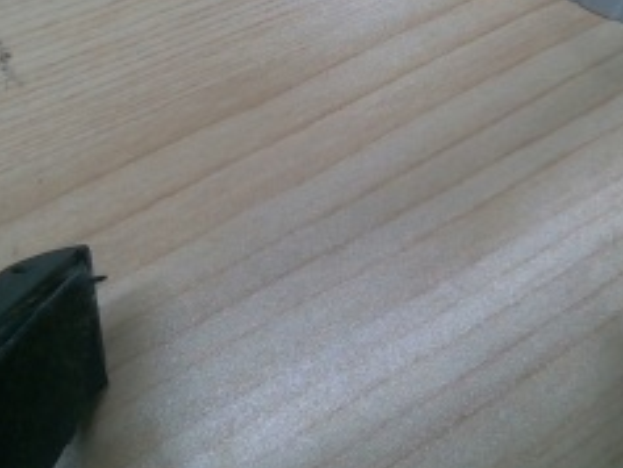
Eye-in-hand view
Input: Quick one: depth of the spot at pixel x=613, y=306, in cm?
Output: Around 10.0 cm.
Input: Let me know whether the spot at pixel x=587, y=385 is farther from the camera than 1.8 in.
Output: Yes
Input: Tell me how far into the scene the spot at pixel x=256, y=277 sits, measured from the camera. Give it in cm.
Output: It's roughly 10.3 cm from the lens.
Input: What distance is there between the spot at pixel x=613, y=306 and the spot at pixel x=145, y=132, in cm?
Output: They're about 9.5 cm apart.
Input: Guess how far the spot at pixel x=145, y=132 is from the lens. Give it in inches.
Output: That's 4.6 in.
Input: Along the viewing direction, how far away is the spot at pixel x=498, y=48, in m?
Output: Depth: 0.127 m.
